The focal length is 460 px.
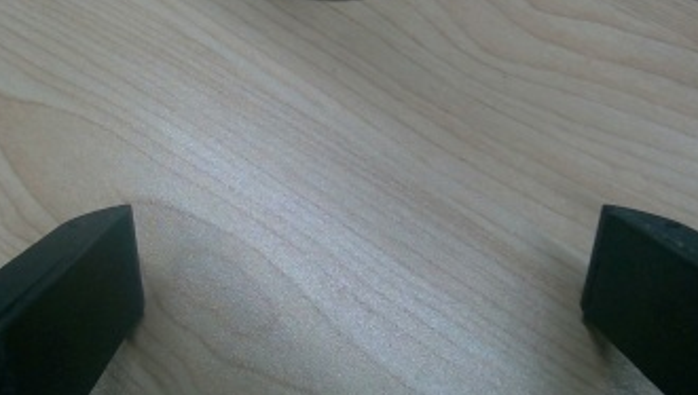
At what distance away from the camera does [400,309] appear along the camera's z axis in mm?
97

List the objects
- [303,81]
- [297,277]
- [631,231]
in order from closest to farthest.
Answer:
[631,231] → [297,277] → [303,81]

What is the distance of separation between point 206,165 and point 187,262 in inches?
0.97

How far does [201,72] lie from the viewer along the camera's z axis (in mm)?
122

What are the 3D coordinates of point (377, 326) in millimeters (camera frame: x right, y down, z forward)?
(6, 26, 95)

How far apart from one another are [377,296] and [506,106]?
61 mm

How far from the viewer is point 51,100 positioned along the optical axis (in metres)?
0.12

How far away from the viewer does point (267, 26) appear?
131 millimetres

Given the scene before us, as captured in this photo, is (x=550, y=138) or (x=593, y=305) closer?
(x=593, y=305)

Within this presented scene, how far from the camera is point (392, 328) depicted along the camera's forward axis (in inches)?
3.74

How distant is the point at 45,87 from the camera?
11.8 cm

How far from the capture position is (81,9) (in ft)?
0.43

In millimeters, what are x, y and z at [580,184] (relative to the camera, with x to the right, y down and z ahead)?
(55, -3, 112)

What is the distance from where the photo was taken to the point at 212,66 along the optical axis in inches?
4.85

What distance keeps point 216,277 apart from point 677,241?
0.272 feet

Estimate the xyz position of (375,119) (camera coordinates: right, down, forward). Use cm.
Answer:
(0.7, -2.0, 11.8)

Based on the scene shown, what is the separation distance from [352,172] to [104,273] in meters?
0.06

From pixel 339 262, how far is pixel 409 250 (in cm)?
1.6

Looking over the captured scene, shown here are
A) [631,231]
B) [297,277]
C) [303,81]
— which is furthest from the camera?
[303,81]

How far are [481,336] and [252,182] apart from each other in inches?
2.38

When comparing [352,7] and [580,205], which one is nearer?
[580,205]

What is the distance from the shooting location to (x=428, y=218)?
106 mm
